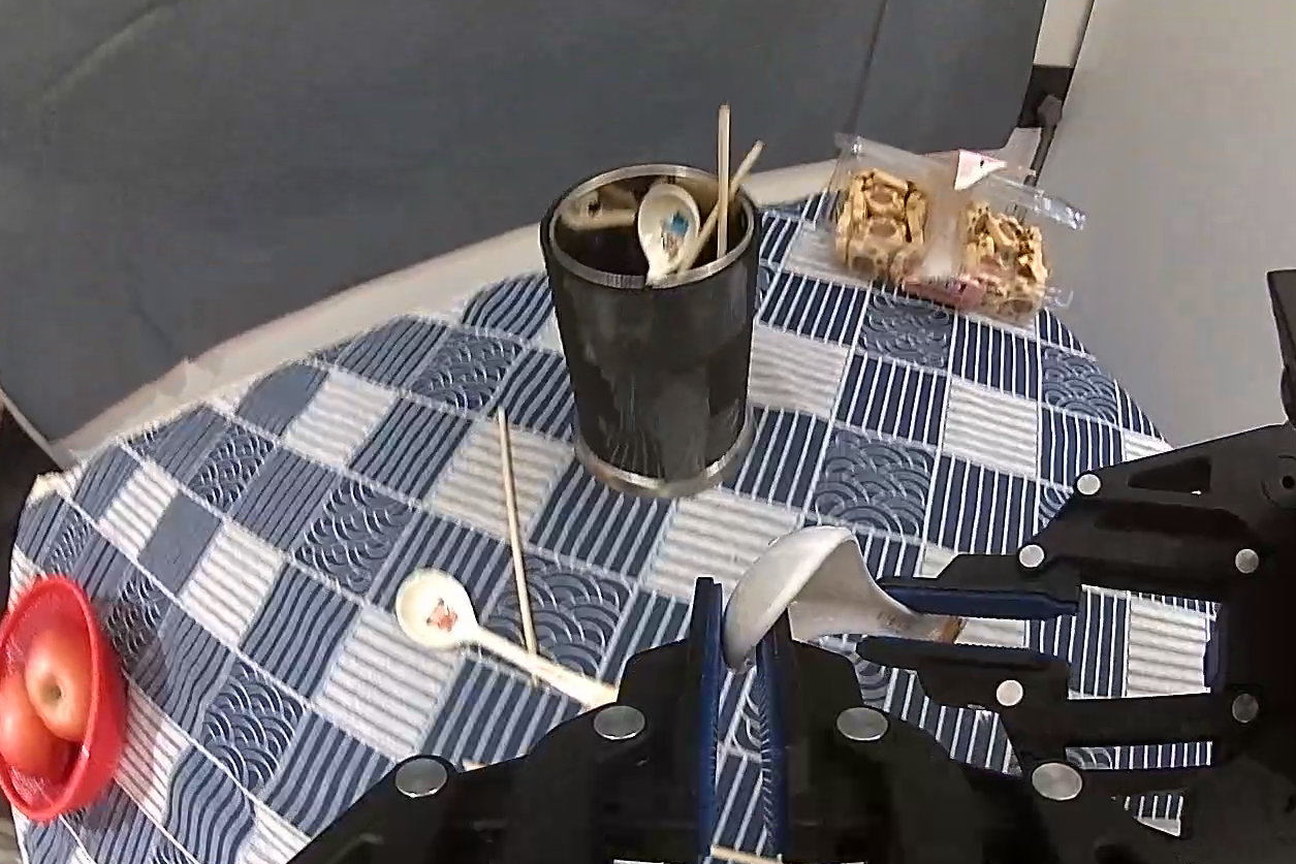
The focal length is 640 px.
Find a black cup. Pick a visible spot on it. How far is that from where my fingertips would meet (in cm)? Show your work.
Where the fingertips would meet: pixel (731, 608), depth ≈ 13.1 cm
Black cup: pixel (658, 360), depth ≈ 29.2 cm
Forward = object depth − fingertip depth = 29.2 − 13.1 = 16.1 cm
Right of the fingertips ≈ -3.4 cm
Down from the fingertips ≈ -7.2 cm
Straight-line distance = √(forward² + right² + down²) = √(16.1² + (-3.4)² + (-7.2)²) = 18.0 cm
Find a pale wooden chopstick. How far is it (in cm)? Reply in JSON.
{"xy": [508, 481], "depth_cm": 37.8}
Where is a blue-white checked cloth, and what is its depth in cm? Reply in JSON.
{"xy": [245, 542], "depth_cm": 33.8}
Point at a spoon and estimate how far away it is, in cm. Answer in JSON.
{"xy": [434, 607], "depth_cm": 32.3}
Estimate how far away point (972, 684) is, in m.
0.150
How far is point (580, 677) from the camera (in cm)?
30.4
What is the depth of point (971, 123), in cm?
62.6
